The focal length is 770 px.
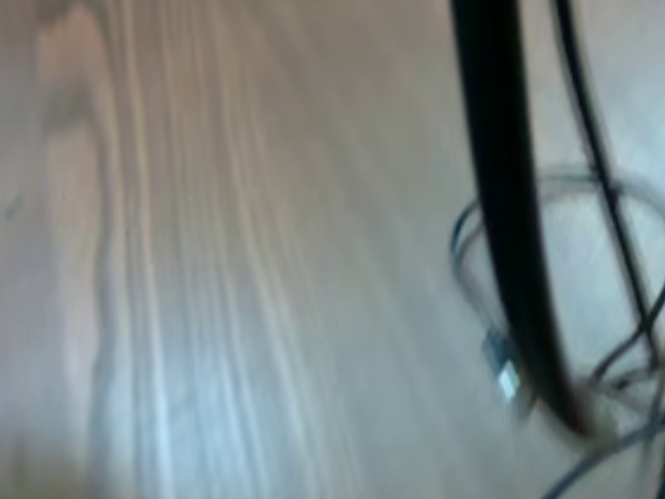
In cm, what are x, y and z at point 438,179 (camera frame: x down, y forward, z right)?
(-3.4, 38.1, 5.3)

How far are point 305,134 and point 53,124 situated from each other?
217 millimetres

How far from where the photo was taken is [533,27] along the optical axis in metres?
0.398

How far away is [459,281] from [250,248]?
0.415 ft

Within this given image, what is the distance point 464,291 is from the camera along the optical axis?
1.119ft

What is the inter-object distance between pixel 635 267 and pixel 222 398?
8.03 inches

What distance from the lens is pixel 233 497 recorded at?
0.352 meters

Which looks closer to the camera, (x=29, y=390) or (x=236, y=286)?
(x=236, y=286)

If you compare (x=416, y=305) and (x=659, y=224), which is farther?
(x=416, y=305)

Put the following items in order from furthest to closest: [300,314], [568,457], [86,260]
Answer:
[86,260] > [300,314] > [568,457]

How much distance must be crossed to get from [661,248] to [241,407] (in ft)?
0.676

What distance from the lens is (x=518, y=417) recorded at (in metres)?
0.298

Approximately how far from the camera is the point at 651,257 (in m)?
0.302

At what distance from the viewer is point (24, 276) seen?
50.9 cm

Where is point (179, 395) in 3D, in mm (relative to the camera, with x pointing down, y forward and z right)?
(73, 398, -73)

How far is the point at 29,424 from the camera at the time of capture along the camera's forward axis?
444 millimetres

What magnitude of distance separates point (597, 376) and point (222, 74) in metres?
0.320

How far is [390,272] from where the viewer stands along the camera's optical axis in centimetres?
36.8

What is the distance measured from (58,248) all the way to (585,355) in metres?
0.339

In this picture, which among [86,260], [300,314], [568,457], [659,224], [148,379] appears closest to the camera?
[568,457]

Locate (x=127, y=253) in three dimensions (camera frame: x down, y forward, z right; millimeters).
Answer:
(3, 472, -113)

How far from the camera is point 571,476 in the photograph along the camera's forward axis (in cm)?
27.6

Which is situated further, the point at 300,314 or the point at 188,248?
the point at 188,248
